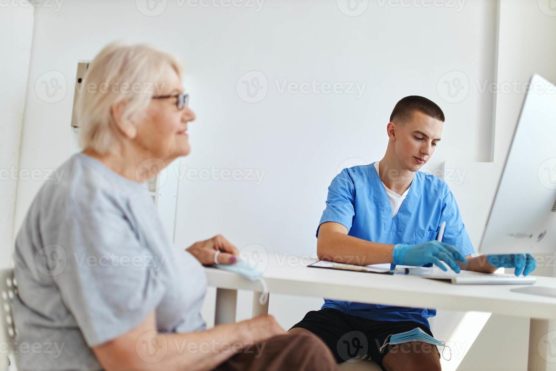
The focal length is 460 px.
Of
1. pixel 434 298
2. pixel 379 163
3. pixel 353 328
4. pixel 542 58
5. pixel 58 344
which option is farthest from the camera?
pixel 542 58

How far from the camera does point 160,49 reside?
3.34 feet

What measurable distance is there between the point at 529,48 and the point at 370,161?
1.04 meters

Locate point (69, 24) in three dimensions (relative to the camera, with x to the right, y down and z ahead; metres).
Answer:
(-1.42, -1.09, 3.11)

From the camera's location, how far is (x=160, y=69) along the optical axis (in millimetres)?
978

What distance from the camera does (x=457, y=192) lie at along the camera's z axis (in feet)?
8.07

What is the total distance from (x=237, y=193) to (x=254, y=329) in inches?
73.1

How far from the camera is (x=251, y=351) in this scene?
3.13 feet

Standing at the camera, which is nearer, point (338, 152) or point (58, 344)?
point (58, 344)

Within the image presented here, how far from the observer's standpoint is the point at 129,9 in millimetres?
3045

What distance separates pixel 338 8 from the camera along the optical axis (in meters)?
2.78

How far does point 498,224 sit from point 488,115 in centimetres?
167

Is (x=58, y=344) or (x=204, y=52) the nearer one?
(x=58, y=344)

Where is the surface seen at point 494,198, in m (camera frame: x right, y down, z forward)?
(0.51, 0.03, 1.09)

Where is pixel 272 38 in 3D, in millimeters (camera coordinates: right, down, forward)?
(-32, -911, 2836)

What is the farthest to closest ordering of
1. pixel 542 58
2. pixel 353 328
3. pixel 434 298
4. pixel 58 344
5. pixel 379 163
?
pixel 542 58 > pixel 379 163 > pixel 353 328 > pixel 434 298 > pixel 58 344

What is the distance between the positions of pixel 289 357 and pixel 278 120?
2.06m

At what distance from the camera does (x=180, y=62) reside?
3.45 feet

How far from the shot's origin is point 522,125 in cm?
101

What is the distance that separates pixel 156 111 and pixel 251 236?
1.87m

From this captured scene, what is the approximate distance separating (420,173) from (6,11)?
2735mm

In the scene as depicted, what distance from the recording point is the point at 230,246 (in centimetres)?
125

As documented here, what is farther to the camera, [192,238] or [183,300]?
[192,238]
